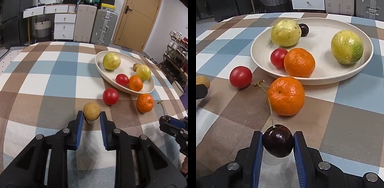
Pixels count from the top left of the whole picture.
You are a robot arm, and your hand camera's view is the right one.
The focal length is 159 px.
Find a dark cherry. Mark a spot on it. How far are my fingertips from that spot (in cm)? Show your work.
Where the fingertips would meet: at (278, 141), depth ~ 12.9 cm
Dark cherry: at (278, 142), depth ~ 10.9 cm
Ahead = object depth - fingertip depth = 10.9 - 12.9 = -2.0 cm
Right of the fingertips ~ 0.0 cm
Down from the fingertips ~ -0.5 cm
Straight-line distance = sqrt(ahead**2 + right**2 + down**2) = sqrt((-2.0)**2 + 0.0**2 + (-0.5)**2) = 2.1 cm
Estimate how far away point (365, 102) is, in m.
0.169
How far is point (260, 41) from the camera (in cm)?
27.0
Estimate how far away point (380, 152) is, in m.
0.126
